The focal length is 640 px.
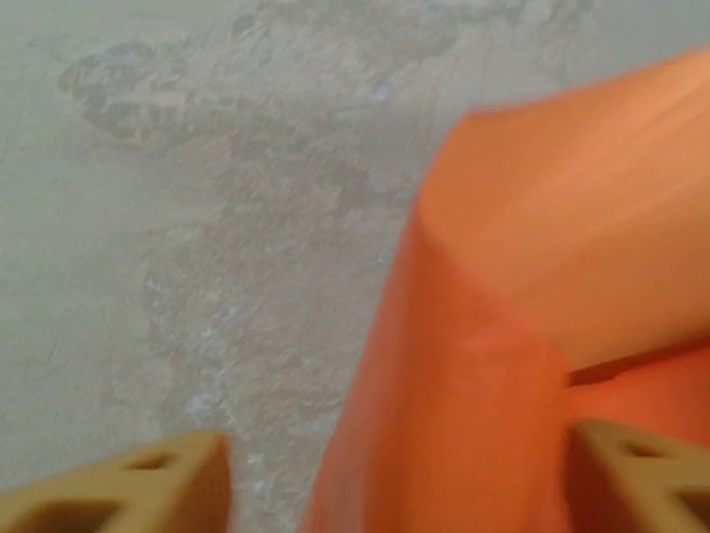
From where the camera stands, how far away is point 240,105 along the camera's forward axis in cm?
35.2

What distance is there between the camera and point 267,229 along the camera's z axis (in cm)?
31.2

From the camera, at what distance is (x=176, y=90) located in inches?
13.75

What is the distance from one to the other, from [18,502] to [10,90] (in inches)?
12.27

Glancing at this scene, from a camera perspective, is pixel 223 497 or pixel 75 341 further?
pixel 75 341

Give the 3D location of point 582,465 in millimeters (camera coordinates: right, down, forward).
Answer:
(32, 28, 89)

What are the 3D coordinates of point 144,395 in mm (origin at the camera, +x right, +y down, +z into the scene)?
(-83, 51, 260)

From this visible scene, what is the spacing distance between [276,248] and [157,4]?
7.49 inches

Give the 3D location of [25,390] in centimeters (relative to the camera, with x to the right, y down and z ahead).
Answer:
(-12.6, 4.7, 25.3)

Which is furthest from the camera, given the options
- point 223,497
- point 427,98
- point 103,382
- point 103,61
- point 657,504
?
point 427,98

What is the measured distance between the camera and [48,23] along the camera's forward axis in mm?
358

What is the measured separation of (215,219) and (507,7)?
28.9 centimetres

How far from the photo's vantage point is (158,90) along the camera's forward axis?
347 millimetres

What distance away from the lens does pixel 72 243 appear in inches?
11.36

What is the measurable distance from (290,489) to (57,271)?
13.6 cm

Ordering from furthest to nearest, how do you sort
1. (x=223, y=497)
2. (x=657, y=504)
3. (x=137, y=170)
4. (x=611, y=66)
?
(x=611, y=66) → (x=137, y=170) → (x=223, y=497) → (x=657, y=504)

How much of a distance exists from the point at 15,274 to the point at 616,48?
0.42 m

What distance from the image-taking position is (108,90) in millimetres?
340

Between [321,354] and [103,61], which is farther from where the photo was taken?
[103,61]

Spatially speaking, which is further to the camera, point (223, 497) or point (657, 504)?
point (223, 497)

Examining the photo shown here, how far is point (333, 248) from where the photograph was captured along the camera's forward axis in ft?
1.03

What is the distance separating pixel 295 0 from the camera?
41.1cm

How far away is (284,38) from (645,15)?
0.999ft
